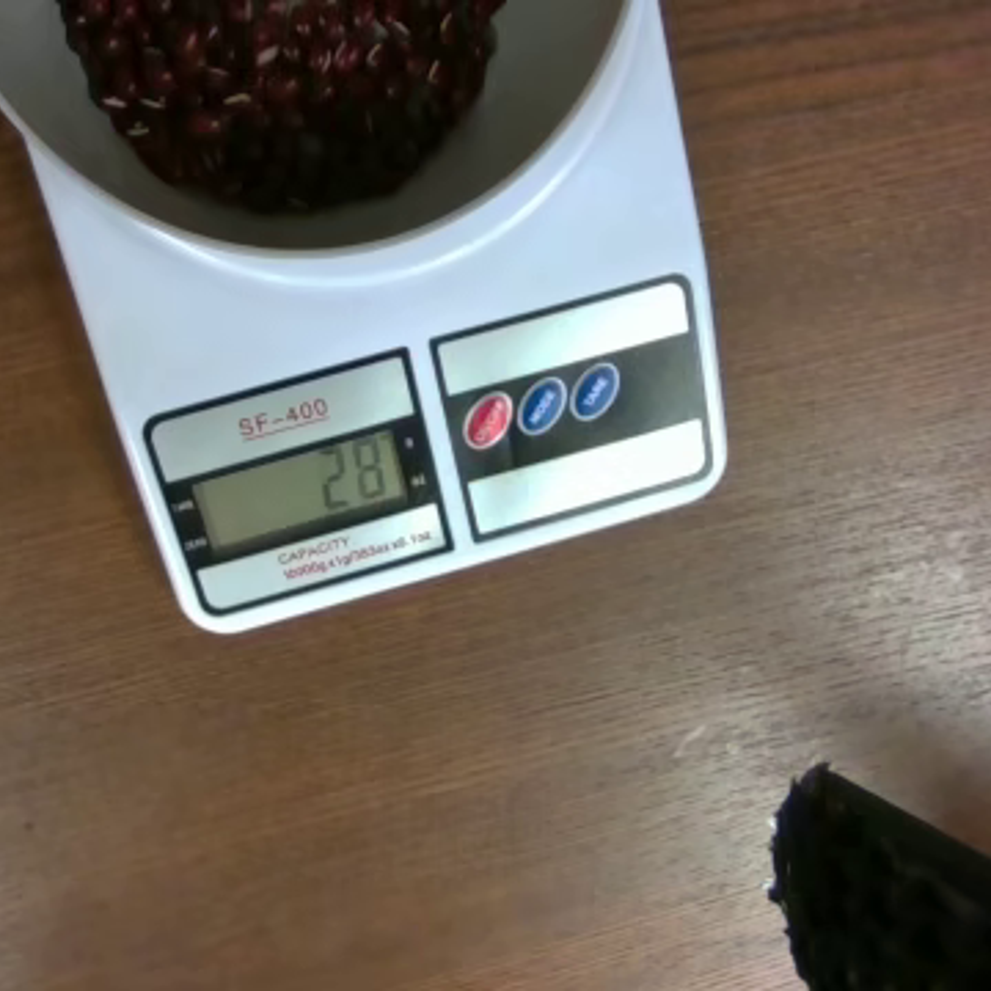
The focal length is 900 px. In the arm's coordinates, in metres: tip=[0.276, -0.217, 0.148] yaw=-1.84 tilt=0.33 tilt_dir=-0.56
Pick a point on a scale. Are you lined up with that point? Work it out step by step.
Scale: pixel (408, 370)
Spot straight below the gripper: (319, 550)
Offset right in the picture ≈ 0.021 m
Offset up in the picture ≈ 0.046 m
Picture right, in the arm's axes = (cos(yaw), sin(yaw)) = (cos(-1.84), sin(-1.84)) = (-0.266, -0.964)
Picture up, in the arm's axes = (-sin(yaw), cos(yaw)) = (0.964, -0.266)
Move = offset right * picture right + offset up * picture up = 0.021 * (-0.266, -0.964) + 0.046 * (0.964, -0.266) = (0.039, -0.032) m
Goal = tip + move = (0.276, -0.217) + (0.039, -0.032) = (0.315, -0.249) m
Length of the move = sqrt(0.039^2 + (-0.032)^2) = 0.050 m
Lined up (within 0.02 m)? 0.050 >= 0.02, so no
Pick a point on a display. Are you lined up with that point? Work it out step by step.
Display: pixel (339, 480)
Spot straight below the gripper: (319, 550)
Offset right in the picture ≈ 0.005 m
Offset up in the picture ≈ 0.019 m
Picture right, in the arm's axes = (cos(yaw), sin(yaw)) = (cos(-1.84), sin(-1.84)) = (-0.266, -0.964)
Picture up, in the arm's axes = (-sin(yaw), cos(yaw)) = (0.964, -0.266)
Move = offset right * picture right + offset up * picture up = 0.005 * (-0.266, -0.964) + 0.019 * (0.964, -0.266) = (0.017, -0.010) m
Goal = tip + move = (0.276, -0.217) + (0.017, -0.010) = (0.293, -0.227) m
Length of the move = sqrt(0.017^2 + (-0.010)^2) = 0.01972 m
Lined up (within 0.02 m)? 0.01972 < 0.02, so yes
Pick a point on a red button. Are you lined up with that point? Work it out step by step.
Red button: pixel (494, 411)
Spot straight below the gripper: (319, 550)
Offset right in the picture ≈ 0.044 m
Offset up in the picture ≈ 0.037 m
Picture right, in the arm's axes = (cos(yaw), sin(yaw)) = (cos(-1.84), sin(-1.84)) = (-0.266, -0.964)
Picture up, in the arm's axes = (-sin(yaw), cos(yaw)) = (0.964, -0.266)
Move = offset right * picture right + offset up * picture up = 0.044 * (-0.266, -0.964) + 0.037 * (0.964, -0.266) = (0.024, -0.052) m
Goal = tip + move = (0.276, -0.217) + (0.024, -0.052) = (0.300, -0.269) m
Length of the move = sqrt(0.024^2 + (-0.052)^2) = 0.057 m
Lined up (within 0.02 m)? 0.057 >= 0.02, so no
